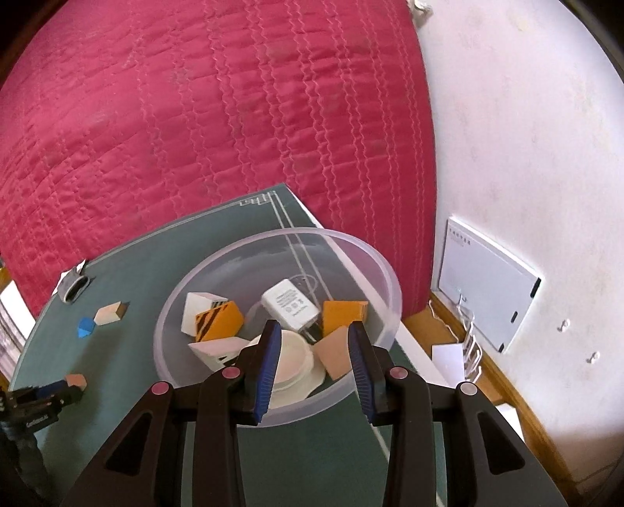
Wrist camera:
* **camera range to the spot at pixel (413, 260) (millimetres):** 852
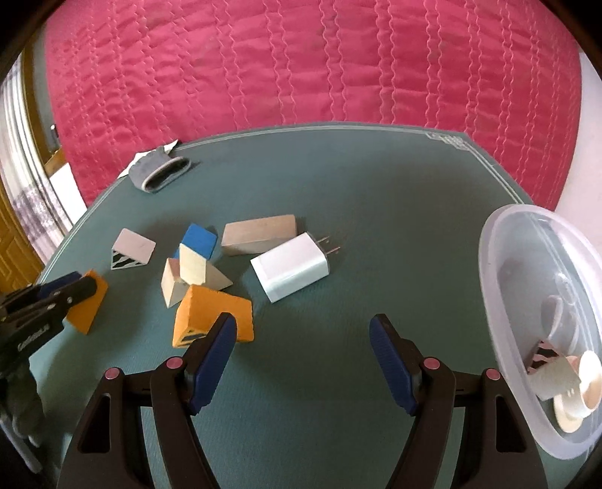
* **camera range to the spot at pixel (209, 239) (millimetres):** 193
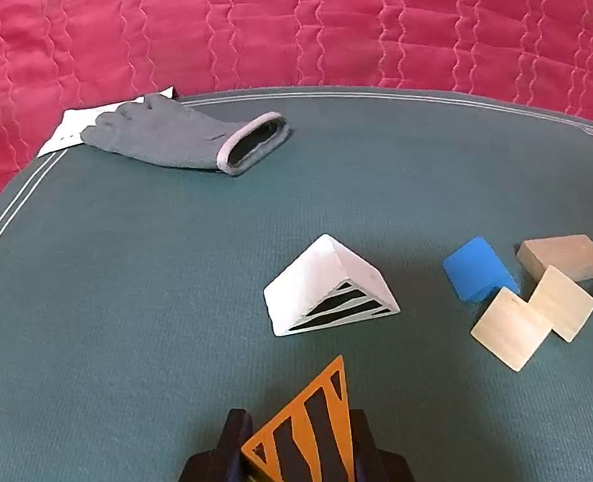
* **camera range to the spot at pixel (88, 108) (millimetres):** 446
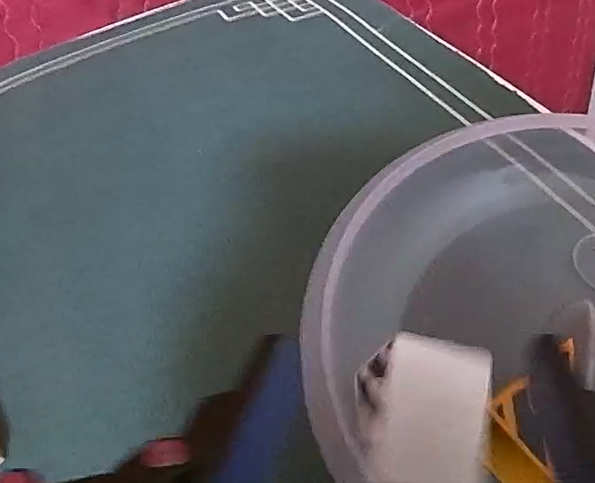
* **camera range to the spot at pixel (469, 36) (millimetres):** 610
